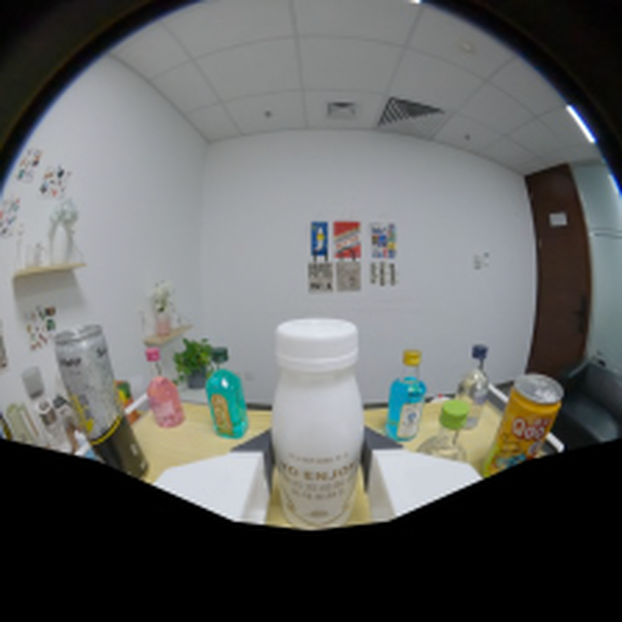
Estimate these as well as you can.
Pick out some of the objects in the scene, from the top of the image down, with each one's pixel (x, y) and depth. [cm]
1. clear bottle dark cap: [478, 351]; 21.2 cm
2. clear bottle dark cap: [217, 354]; 22.8 cm
3. green potted plant: [195, 362]; 127.7 cm
4. teal glass bottle: [226, 392]; 22.3 cm
5. blue liquid bottle: [406, 398]; 21.2 cm
6. pink liquid bottle: [165, 404]; 23.2 cm
7. clear bottle green cap: [454, 412]; 11.3 cm

